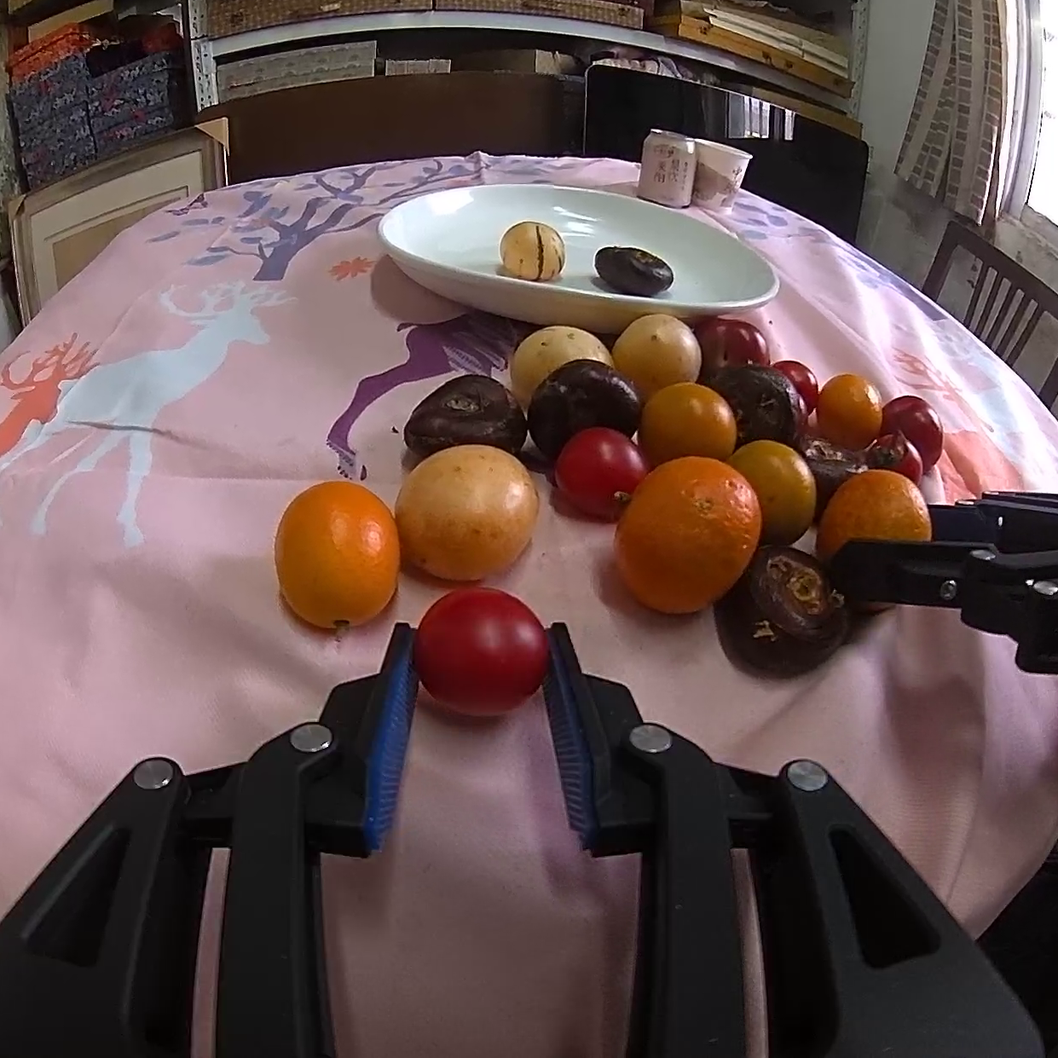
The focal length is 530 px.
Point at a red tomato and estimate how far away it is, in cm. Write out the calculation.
Pixel: (482, 651)
Edges: (414, 652), (549, 652)
Size in the image = 549 - 414 = 135 px
True size ≈ 2.9 cm
Distance = focal length · true size / size in the image = 530 · 2.9 / 135 = 11.4 cm
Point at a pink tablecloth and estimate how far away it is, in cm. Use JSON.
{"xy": [60, 633], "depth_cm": 12.8}
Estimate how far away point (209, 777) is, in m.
0.068
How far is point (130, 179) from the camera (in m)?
0.868
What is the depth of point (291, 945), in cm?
3.9
